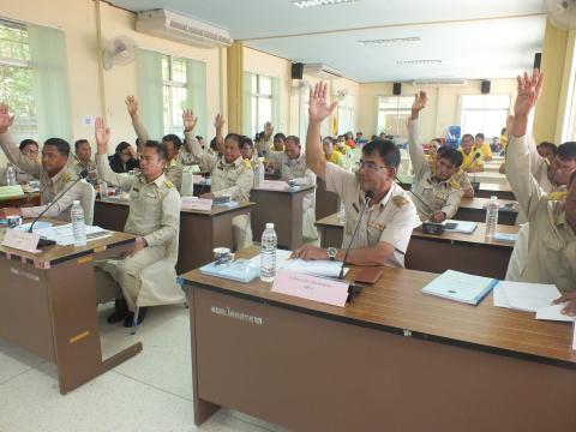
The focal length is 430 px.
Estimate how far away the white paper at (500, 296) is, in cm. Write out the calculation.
Edges: (499, 281), (506, 308)
Physical size ≈ 9.9 cm
Size in pixels = √((506 - 499)² + (308 - 281)²) = 28 px
Distance from the camera = focal length × physical size / size in pixels = 430 × 9.9 / 28 = 152.0 cm
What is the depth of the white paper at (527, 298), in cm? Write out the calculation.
Edges: (493, 290), (559, 296)
Physical size ≈ 24.2 cm
Size in pixels = √((559 - 493)² + (296 - 290)²) = 66 px
Distance from the camera = focal length × physical size / size in pixels = 430 × 24.2 / 66 = 157.7 cm
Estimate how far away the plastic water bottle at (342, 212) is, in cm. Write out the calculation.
Edges: (342, 201), (342, 225)
Physical size ≈ 16.7 cm
Size in pixels = 225 - 201 = 24 px
Distance from the camera = focal length × physical size / size in pixels = 430 × 16.7 / 24 = 299.2 cm
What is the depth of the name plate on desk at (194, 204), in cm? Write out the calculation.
Edges: (181, 203), (212, 204)
Physical size ≈ 24.7 cm
Size in pixels = √((212 - 181)² + (204 - 203)²) = 31 px
Distance from the camera = focal length × physical size / size in pixels = 430 × 24.7 / 31 = 342.6 cm
